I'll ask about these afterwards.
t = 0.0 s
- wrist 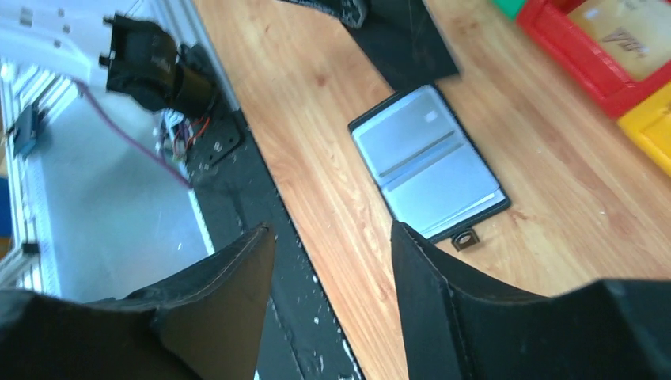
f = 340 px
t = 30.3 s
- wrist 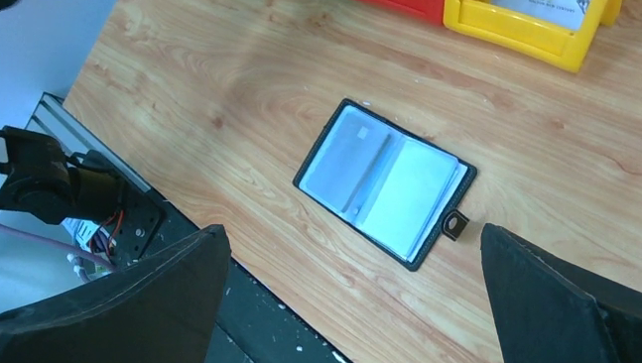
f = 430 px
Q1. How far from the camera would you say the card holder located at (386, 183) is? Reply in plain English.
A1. 382 millimetres.

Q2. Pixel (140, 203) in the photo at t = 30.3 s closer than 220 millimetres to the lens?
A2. No

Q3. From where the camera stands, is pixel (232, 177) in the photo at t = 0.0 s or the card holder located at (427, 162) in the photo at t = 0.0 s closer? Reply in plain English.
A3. It's the card holder located at (427, 162) in the photo at t = 0.0 s.

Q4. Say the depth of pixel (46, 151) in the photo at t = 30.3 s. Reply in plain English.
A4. Roughly 490 millimetres.

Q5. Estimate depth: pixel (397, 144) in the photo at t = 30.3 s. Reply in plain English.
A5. 384 millimetres.

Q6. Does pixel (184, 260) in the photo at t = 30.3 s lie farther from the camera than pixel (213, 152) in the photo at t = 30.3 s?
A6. No

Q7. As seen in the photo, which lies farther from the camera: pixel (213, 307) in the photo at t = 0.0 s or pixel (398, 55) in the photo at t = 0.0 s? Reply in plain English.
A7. Pixel (398, 55) in the photo at t = 0.0 s is the farther one.

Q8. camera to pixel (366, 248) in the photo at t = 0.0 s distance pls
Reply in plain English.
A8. 357 millimetres from the camera.

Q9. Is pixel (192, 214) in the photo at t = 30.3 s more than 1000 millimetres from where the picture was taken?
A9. No

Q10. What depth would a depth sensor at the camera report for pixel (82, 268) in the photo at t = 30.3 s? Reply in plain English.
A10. Estimated at 591 millimetres.

